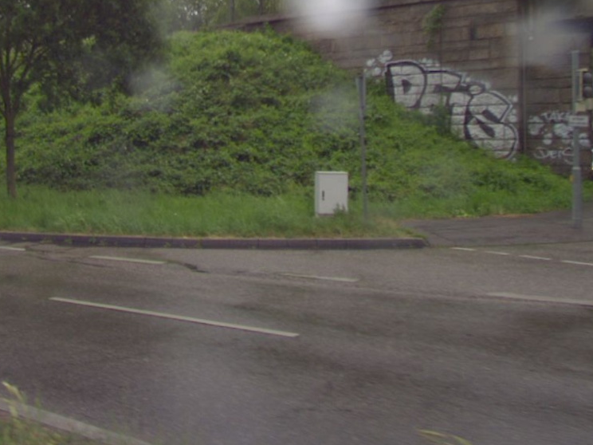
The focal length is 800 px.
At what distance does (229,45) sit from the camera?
90.6 feet

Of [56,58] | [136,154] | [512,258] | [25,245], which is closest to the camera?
[512,258]

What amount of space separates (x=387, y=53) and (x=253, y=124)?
6707 millimetres

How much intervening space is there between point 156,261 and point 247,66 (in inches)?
529

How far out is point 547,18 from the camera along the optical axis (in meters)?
26.5

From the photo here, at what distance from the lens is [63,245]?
14.6m

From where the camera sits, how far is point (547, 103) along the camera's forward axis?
26126 millimetres

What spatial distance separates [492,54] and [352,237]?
13.9 metres

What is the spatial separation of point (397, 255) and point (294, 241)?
192 cm

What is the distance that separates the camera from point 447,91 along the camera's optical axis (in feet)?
89.1

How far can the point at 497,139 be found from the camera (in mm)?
26483

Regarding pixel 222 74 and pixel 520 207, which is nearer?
pixel 520 207

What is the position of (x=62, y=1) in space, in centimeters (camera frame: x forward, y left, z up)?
(1691, 517, 477)

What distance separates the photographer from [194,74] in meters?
26.4

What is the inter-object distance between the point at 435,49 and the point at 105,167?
11852mm

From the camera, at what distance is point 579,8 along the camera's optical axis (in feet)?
85.5

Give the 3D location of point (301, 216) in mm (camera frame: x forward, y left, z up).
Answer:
(15932, -73, 118)

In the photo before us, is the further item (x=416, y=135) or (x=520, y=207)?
(x=416, y=135)

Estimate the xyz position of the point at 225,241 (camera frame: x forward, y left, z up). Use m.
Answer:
(14.12, 1.25, -0.33)

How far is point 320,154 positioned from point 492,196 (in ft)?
15.0

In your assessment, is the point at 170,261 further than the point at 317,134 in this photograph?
No

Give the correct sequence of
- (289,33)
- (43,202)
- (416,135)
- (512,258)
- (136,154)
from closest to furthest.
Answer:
(512,258) < (43,202) < (136,154) < (416,135) < (289,33)

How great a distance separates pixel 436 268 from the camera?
11.6m
